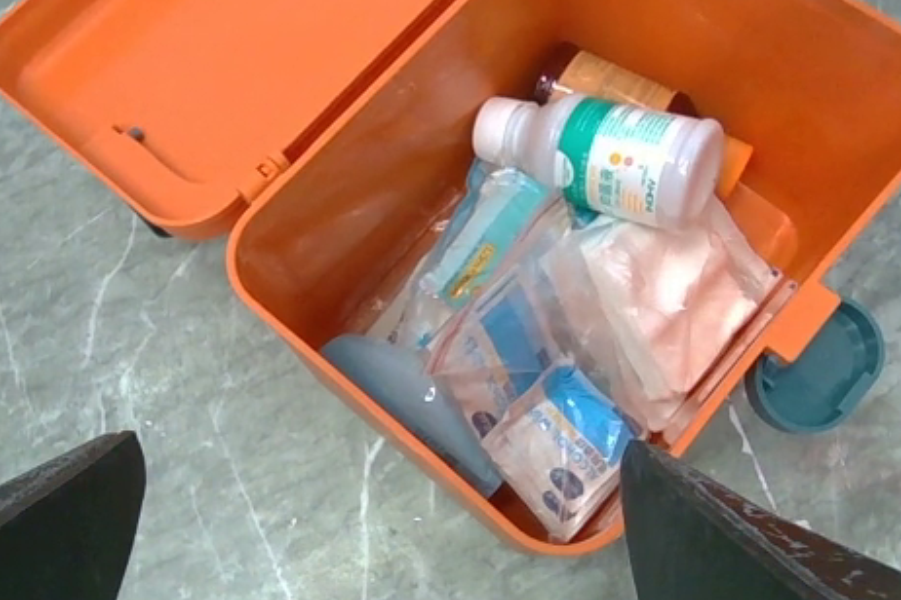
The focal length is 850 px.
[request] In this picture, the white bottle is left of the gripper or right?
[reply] right
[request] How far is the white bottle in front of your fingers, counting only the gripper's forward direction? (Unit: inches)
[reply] 7.2
